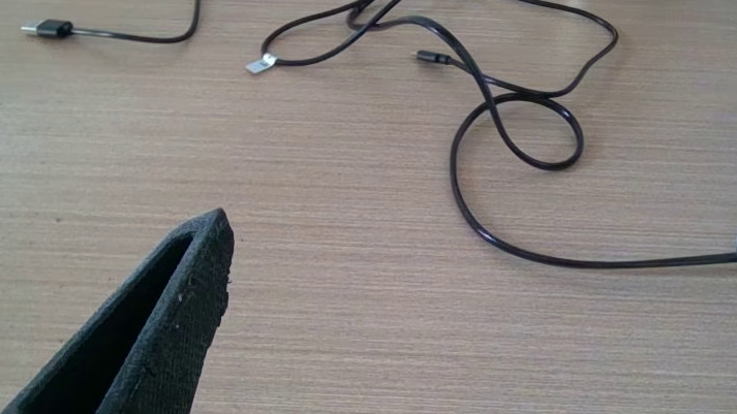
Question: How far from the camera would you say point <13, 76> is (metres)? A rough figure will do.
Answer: 0.42 m

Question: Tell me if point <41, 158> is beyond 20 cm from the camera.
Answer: Yes

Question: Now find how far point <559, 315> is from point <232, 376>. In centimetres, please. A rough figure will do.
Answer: 14 cm

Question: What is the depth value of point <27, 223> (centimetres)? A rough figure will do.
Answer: 33 cm

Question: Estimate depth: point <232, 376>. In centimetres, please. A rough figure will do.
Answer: 27 cm

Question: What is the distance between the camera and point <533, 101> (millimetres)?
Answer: 372 mm

